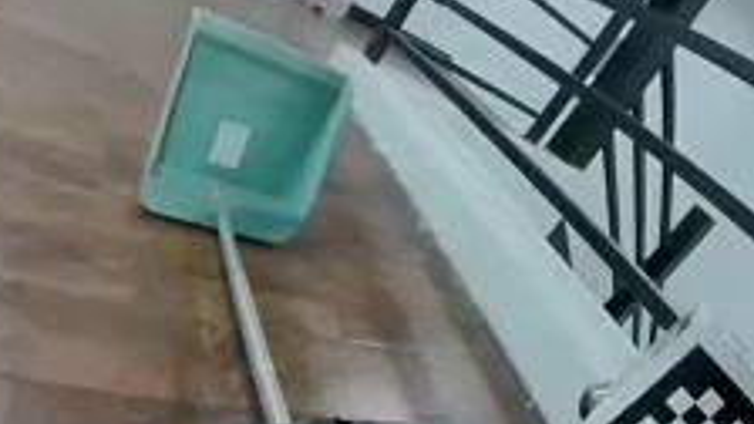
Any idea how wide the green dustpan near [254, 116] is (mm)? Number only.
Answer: 227
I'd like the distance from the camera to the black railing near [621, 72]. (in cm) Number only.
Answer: 180.5
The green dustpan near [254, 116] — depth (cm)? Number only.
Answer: 66.7
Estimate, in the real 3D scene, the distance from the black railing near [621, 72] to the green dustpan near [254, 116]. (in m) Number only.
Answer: 1.681
